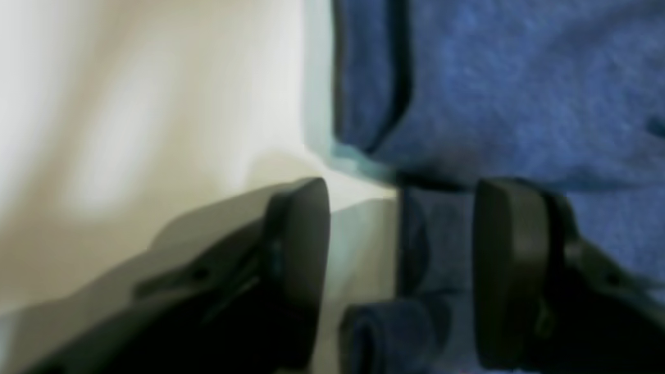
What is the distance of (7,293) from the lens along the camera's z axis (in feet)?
0.347

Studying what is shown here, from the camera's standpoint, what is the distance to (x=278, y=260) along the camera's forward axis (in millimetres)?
86

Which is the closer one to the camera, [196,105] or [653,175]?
[196,105]

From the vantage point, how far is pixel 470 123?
0.128 meters

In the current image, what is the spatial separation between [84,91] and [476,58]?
9.7 centimetres

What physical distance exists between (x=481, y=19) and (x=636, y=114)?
0.080m

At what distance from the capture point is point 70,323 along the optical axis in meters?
0.111

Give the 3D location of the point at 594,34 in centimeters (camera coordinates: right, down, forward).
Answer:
(9.0, -5.4, 14.6)

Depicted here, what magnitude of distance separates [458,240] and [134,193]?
85 mm

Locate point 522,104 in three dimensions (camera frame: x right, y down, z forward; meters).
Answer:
(0.060, -0.026, 0.136)

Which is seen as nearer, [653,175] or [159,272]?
[159,272]

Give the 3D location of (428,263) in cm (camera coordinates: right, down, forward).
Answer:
(2.9, 2.3, 12.9)

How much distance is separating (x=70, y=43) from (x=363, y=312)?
0.303ft

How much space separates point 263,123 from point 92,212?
44 mm

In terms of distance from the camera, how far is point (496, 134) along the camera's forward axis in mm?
133

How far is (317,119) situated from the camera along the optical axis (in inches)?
5.11

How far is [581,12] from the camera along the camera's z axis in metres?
0.142

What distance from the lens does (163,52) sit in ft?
0.374

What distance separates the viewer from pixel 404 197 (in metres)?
0.131

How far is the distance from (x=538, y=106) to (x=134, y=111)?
0.114 m
